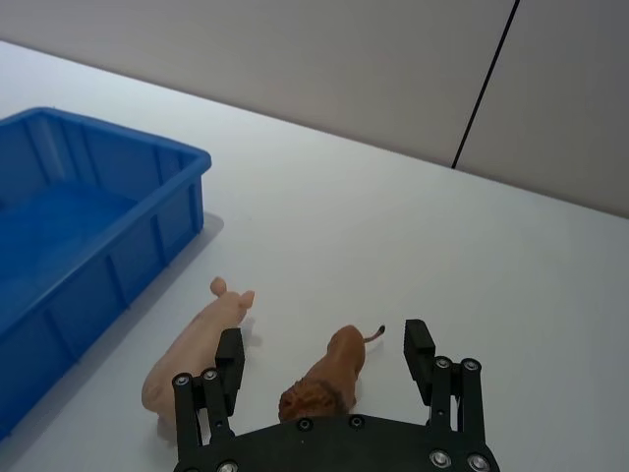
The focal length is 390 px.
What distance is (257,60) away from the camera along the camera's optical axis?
1.702ft

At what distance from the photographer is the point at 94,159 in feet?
1.149

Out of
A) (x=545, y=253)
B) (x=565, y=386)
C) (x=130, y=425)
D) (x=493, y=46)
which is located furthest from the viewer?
(x=493, y=46)

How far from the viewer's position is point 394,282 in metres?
0.327

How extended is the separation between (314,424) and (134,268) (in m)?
0.199

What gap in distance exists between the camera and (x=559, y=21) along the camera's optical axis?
0.380 meters

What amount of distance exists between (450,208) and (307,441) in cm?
36.2

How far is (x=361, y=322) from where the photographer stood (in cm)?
29.1

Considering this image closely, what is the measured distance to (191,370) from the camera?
0.631 ft

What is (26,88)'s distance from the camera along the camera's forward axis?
53.8cm

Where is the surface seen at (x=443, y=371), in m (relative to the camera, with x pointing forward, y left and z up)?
(0.147, -0.050, -0.051)

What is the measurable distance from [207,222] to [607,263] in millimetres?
394

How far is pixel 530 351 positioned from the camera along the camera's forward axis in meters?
0.289

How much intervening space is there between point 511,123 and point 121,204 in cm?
43.3

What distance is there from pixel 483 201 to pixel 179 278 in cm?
34.0

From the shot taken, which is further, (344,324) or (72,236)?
(72,236)

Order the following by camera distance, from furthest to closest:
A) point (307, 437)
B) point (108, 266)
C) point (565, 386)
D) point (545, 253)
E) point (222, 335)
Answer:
point (545, 253)
point (565, 386)
point (108, 266)
point (222, 335)
point (307, 437)

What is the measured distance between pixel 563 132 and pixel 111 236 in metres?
0.466

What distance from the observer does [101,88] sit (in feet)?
1.850

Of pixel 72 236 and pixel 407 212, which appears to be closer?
pixel 72 236

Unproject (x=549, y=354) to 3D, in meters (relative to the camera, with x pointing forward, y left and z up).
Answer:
(0.288, -0.178, -0.089)

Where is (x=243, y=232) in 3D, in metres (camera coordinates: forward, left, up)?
(0.352, 0.063, 0.003)

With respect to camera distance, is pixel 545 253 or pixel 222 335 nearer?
pixel 222 335
